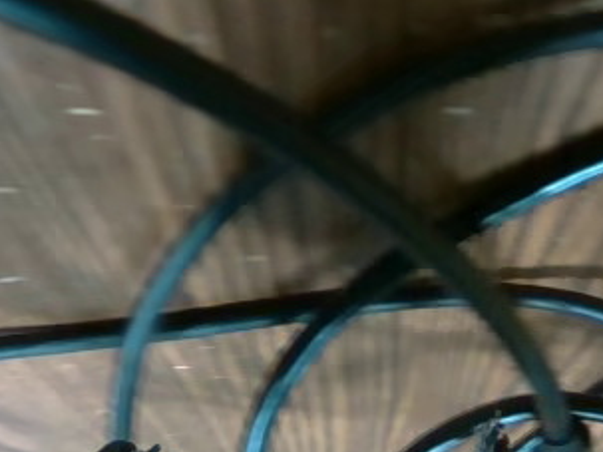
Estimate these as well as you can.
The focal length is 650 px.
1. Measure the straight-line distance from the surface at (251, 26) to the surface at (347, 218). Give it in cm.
3.5 cm.
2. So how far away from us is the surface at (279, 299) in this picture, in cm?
11.0 cm.
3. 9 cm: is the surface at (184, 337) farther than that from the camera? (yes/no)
Yes.
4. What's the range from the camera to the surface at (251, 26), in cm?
6.5 cm.
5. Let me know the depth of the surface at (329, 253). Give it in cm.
10.0 cm.
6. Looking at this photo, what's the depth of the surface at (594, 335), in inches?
5.3 in.
